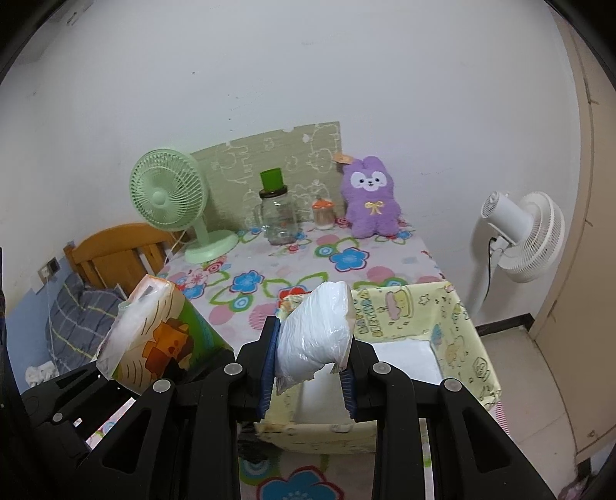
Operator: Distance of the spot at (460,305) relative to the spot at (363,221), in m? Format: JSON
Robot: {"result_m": 0.365}
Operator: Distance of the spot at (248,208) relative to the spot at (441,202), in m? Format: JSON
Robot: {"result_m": 0.606}
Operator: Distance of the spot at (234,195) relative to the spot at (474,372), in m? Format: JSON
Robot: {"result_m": 0.717}
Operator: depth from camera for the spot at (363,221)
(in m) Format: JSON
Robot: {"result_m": 0.541}
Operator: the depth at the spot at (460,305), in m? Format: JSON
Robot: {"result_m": 0.206}
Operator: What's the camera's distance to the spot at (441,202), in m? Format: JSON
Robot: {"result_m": 0.637}
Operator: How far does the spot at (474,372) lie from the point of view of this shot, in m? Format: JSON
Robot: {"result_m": 0.155}
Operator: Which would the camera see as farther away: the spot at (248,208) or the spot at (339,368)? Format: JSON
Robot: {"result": "spot at (248,208)"}
